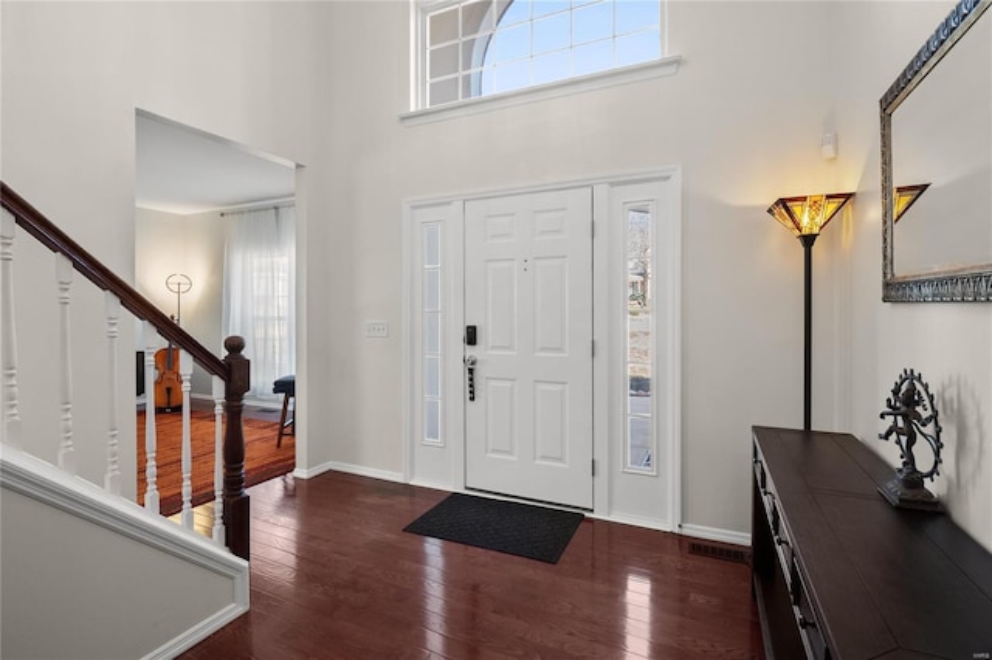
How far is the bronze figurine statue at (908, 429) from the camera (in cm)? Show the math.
Endpoints: (911, 368), (911, 509)
Actual span: about 38.1 cm
Apparent span = 509 - 368 = 141 px
Focal length: about 490 px
Distance = focal length * actual span / apparent span = 490 * 38.1 / 141 = 132.4 cm
